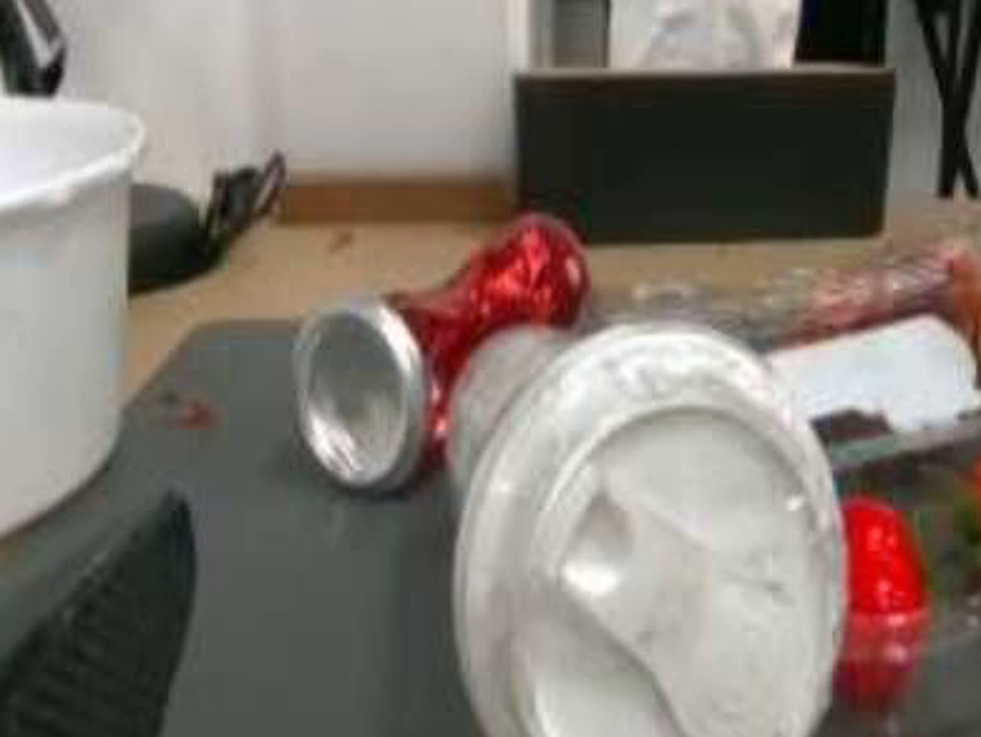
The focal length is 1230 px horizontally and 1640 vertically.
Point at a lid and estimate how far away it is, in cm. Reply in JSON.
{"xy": [652, 537], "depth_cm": 26.6}
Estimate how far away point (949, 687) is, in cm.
33.4
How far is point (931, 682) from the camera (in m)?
0.33
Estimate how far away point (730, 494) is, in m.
0.27
